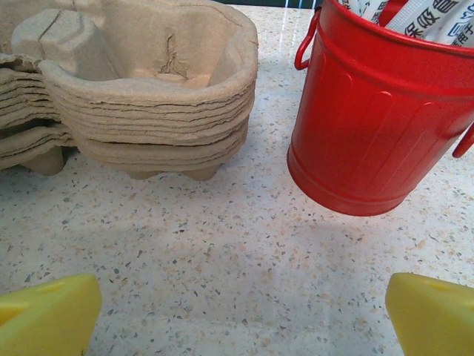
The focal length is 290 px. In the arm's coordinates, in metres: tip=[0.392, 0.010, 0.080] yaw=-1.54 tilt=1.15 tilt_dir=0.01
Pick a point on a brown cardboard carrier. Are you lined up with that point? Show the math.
Brown cardboard carrier: pixel (142, 84)
Going straight down, the gripper lands at: (235, 336)
Error right in the picture ~ -0.044 m
Error up in the picture ~ 0.077 m
Picture right, in the arm's axes = (cos(yaw), sin(yaw)) = (cos(-1.54), sin(-1.54)) = (0.031, -1.000)
Picture up, in the arm's axes = (-sin(yaw), cos(yaw)) = (1.000, 0.031)
Move = error right * picture right + error up * picture up = -0.044 * (0.031, -1.000) + 0.077 * (1.000, 0.031) = (0.076, 0.046) m
New position = tip + move = (0.392, 0.010) + (0.076, 0.046) = (0.468, 0.056) m
Length of the move = sqrt(0.076**2 + 0.046**2) = 0.089 m
Lined up (within 0.02 m)? 0.089 >= 0.02, so no
